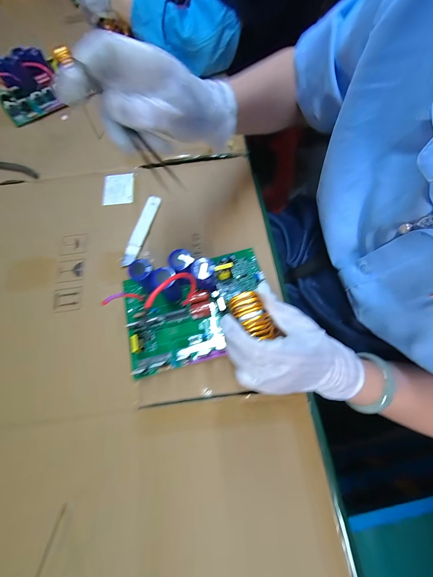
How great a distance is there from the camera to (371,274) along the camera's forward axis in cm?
26.9

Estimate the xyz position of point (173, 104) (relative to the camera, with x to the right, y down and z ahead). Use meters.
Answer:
(-0.037, -0.160, 0.189)

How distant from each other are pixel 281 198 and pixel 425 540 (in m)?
1.28

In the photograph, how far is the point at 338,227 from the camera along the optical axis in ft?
0.96

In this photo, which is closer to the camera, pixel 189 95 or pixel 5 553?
pixel 189 95

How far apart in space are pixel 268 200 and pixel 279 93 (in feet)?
3.06

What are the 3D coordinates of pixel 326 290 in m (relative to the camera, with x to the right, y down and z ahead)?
(0.192, 0.003, 0.379)

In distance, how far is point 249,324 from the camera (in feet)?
0.73

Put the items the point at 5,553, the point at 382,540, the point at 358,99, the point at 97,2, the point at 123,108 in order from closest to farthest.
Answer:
the point at 123,108 → the point at 358,99 → the point at 5,553 → the point at 97,2 → the point at 382,540

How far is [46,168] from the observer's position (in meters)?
0.40

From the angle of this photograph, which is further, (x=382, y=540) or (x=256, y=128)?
(x=382, y=540)

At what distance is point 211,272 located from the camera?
26.2cm

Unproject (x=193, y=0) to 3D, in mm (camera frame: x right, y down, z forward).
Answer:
(-43, -545, 412)

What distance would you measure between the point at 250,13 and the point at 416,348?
650 mm

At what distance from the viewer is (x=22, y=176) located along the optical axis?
393 millimetres

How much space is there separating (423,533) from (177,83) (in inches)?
37.91

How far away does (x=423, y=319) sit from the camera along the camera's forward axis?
0.715 ft

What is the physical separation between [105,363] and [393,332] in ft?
1.35

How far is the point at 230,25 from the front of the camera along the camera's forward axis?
16.85 inches

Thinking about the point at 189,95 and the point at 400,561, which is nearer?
the point at 189,95

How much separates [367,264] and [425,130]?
5.33 inches

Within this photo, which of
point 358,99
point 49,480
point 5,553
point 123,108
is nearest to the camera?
point 123,108

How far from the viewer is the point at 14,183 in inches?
15.47
